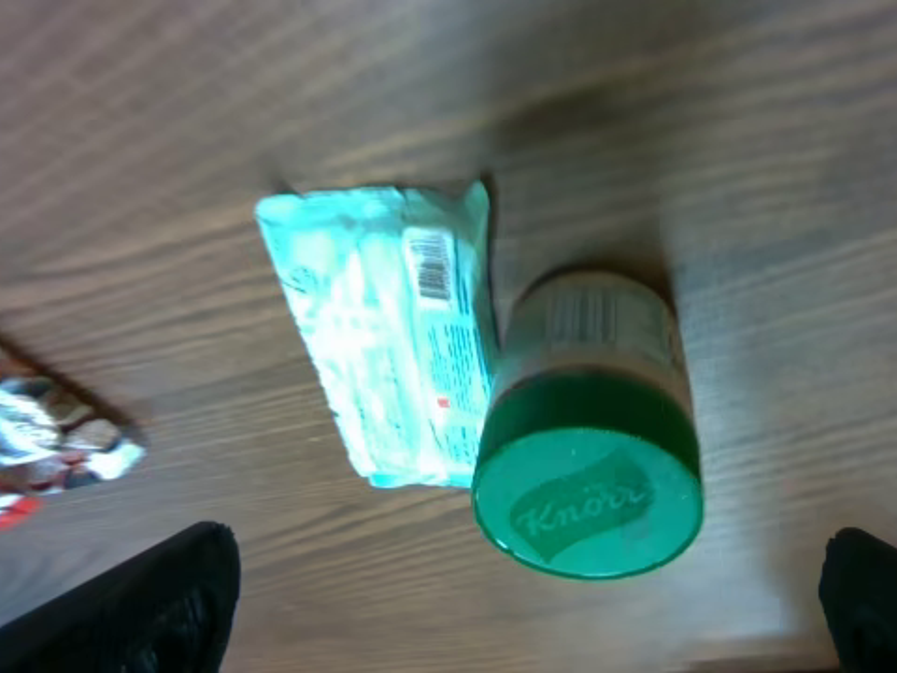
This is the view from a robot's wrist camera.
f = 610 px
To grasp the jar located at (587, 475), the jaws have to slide right.
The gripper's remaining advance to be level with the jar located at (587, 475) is 2.3 inches.
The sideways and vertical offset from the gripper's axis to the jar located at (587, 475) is 0.5 inches right and 1.2 inches down.
